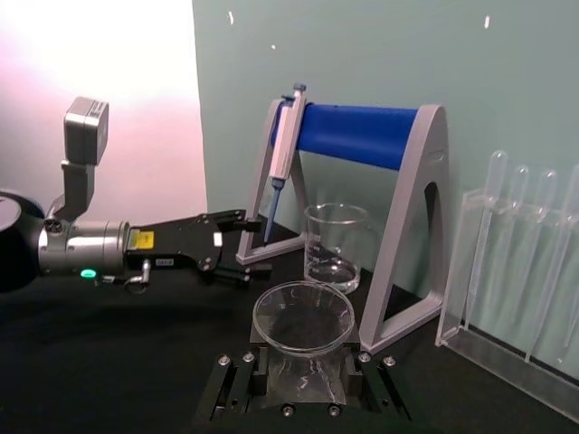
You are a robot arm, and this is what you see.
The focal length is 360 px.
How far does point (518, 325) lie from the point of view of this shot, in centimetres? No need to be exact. 41cm or so.
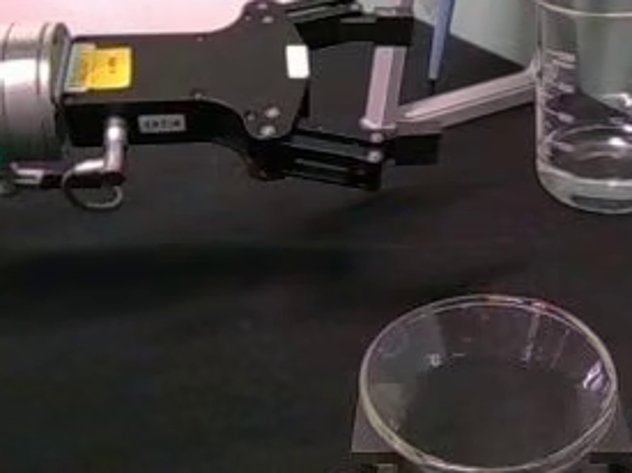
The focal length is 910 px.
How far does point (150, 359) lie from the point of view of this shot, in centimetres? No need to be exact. 43cm or so.
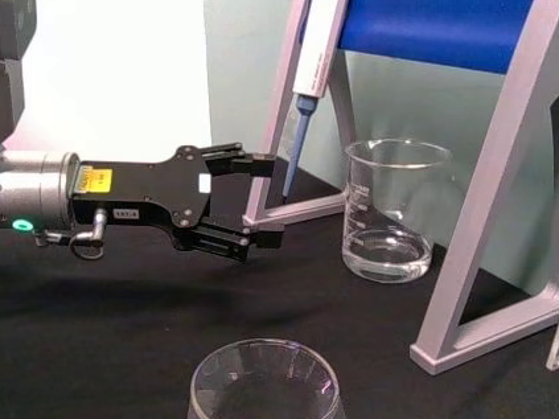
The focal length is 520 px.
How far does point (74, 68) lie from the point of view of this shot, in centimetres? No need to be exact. 97cm or so.
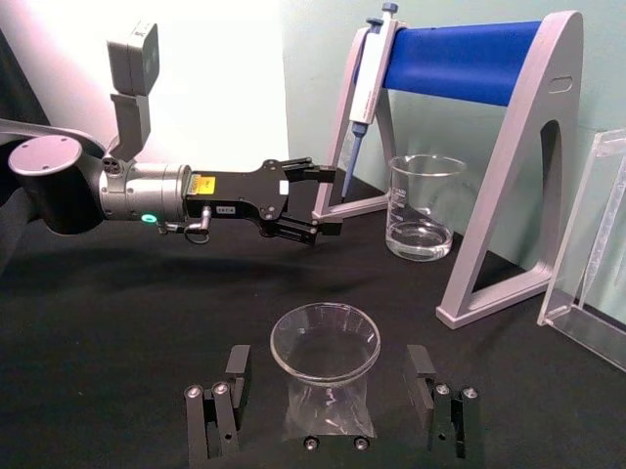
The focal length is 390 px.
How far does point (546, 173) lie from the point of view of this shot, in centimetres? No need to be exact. 37cm or so.
